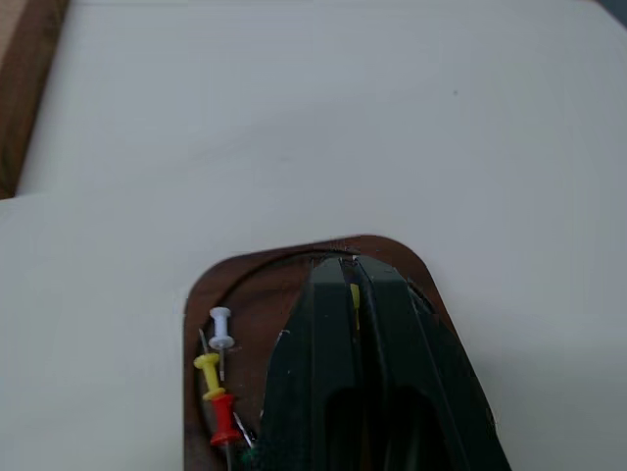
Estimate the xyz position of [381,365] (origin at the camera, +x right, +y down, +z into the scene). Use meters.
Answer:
(0.011, 0.020, 0.060)

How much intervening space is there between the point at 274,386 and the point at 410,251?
9.9 centimetres

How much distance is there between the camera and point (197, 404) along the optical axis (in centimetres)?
11.7

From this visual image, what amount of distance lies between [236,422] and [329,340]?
6.9cm

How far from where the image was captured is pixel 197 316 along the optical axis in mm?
132

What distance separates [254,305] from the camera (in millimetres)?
133

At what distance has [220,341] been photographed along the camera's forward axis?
0.409ft

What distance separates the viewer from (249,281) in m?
0.139

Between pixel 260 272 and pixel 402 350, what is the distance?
8.7 centimetres

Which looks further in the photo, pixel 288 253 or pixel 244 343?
pixel 288 253

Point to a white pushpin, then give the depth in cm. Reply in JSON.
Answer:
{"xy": [220, 329], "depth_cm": 12.7}

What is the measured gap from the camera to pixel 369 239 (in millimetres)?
152

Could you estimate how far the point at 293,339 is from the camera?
65 millimetres

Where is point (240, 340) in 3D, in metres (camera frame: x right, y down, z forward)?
(-0.023, 0.035, 0.127)

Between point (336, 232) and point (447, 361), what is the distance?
0.318ft

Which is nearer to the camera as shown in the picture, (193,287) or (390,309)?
(390,309)

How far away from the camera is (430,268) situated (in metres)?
0.144
